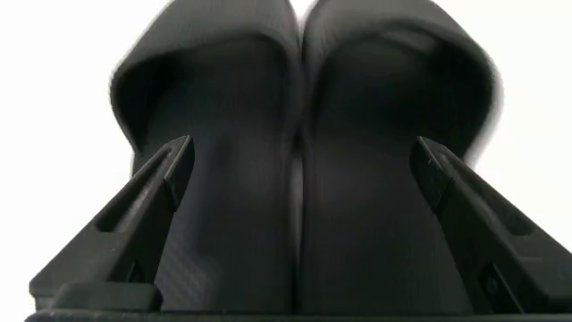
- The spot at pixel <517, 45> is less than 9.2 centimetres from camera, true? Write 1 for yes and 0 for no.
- 0
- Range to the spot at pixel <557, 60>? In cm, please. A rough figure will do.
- About 22 centimetres
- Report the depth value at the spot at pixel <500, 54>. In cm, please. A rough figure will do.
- About 22 centimetres
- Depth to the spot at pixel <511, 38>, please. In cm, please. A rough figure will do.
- About 22 centimetres
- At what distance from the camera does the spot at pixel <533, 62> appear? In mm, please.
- About 215 millimetres
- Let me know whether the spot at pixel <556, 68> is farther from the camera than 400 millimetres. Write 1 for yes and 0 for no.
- 0
